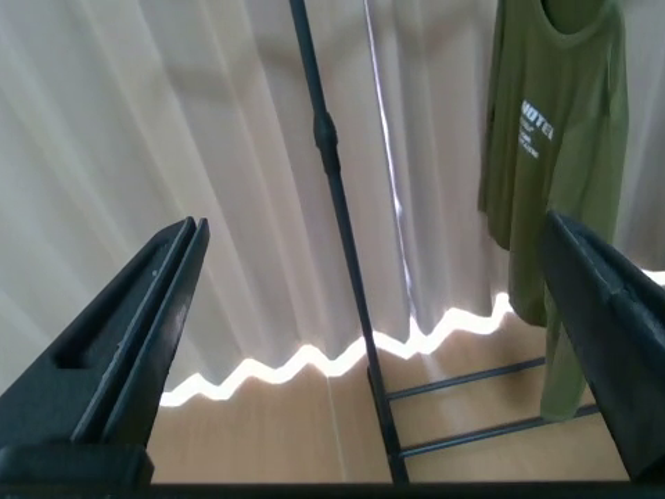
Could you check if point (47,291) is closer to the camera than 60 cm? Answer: no
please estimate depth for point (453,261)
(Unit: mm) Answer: Maybe 1184 mm.
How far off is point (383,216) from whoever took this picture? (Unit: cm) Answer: 107.2 cm, roughly.
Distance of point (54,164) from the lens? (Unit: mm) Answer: Roughly 909 mm from the viewpoint.
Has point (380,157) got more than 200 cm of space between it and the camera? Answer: no
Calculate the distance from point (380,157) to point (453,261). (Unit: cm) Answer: 37.5 cm
